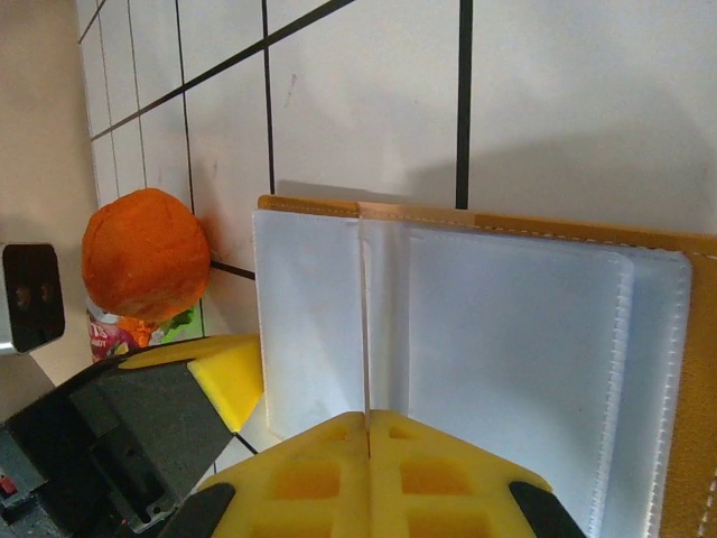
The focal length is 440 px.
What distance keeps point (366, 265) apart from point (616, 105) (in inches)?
2.80

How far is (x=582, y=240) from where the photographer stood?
9.0 centimetres

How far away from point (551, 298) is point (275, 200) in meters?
0.118

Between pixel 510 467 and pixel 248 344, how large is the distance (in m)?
0.144

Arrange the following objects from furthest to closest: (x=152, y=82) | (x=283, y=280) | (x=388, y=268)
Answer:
(x=152, y=82)
(x=283, y=280)
(x=388, y=268)

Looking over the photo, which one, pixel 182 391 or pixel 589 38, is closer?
pixel 589 38

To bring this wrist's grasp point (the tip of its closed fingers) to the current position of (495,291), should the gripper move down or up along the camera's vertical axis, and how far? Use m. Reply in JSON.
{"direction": "up", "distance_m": 0.030}

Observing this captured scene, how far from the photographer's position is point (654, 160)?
0.080 m

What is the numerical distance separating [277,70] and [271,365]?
0.118 meters

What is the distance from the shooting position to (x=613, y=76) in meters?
0.084

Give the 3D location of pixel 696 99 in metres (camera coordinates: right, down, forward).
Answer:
(0.058, -0.030, 0.075)

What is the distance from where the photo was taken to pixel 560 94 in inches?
3.62

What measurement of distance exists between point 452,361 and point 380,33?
96mm

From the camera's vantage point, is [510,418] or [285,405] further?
[285,405]

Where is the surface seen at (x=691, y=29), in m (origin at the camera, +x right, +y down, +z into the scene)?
(0.056, -0.041, 0.074)

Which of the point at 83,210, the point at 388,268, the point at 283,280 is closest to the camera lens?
the point at 388,268

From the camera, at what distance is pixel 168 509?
0.175 m

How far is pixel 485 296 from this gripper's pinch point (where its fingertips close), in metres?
0.041

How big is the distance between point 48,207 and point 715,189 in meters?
0.645

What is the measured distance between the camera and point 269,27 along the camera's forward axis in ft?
0.578

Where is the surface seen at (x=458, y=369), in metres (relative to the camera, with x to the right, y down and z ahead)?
(0.024, 0.023, 0.105)

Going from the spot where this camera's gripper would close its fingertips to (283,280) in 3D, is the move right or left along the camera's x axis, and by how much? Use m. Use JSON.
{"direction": "left", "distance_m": 0.029}

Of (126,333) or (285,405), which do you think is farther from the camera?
(126,333)

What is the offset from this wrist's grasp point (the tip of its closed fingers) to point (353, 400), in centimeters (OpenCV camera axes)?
(-0.4, 0.6, 4.8)

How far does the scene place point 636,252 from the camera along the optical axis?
3.13 inches

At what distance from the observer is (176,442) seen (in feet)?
0.566

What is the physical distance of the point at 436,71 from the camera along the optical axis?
0.380ft
